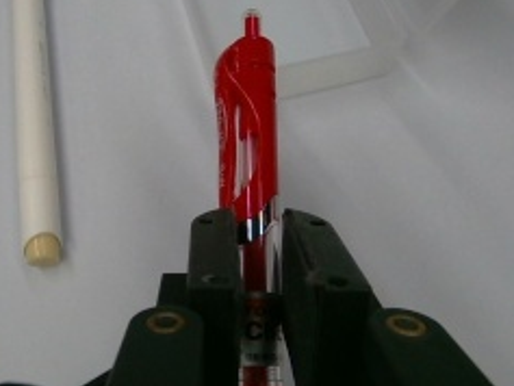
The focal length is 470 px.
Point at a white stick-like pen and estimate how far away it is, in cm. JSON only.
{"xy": [40, 207], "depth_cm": 15.6}
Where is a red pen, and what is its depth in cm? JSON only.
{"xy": [246, 109], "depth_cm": 9.1}
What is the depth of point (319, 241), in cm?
8.2
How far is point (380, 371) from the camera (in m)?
0.06
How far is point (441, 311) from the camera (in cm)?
14.8
